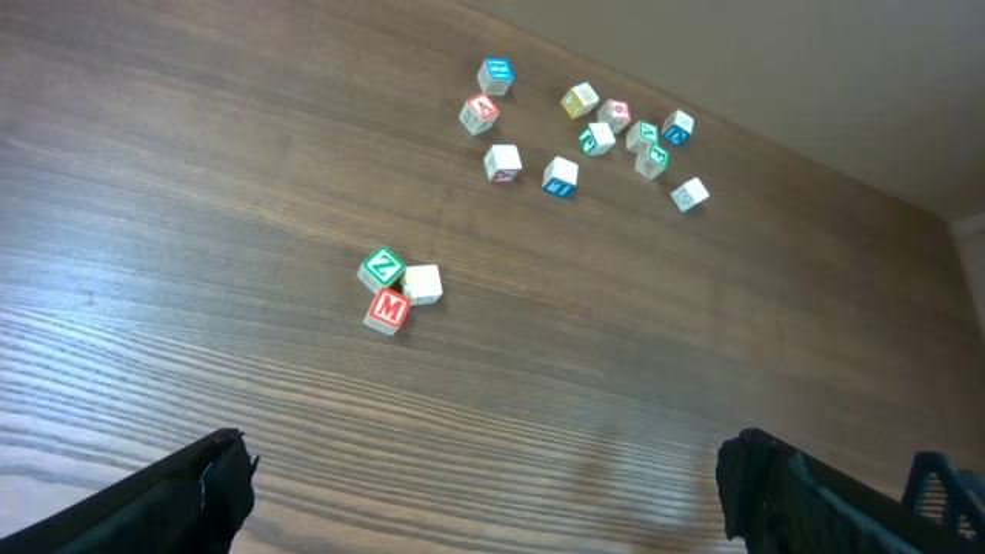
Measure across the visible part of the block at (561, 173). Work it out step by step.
Real size ≈ 4.2 cm
Opposite edges: (557, 194), (565, 158)
Size in the image = √((565 - 557)² + (194 - 158)²) = 37 px
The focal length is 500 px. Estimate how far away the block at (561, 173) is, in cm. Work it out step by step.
Distance from the camera = focal length × real size / size in the image = 500 × 4.2 / 37 = 56.8 cm
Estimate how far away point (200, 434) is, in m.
0.380
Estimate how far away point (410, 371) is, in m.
0.456
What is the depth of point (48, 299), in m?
0.373
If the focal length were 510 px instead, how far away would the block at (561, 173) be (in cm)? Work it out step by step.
Distance from the camera = focal length × real size / size in the image = 510 × 4.2 / 37 = 57.9 cm
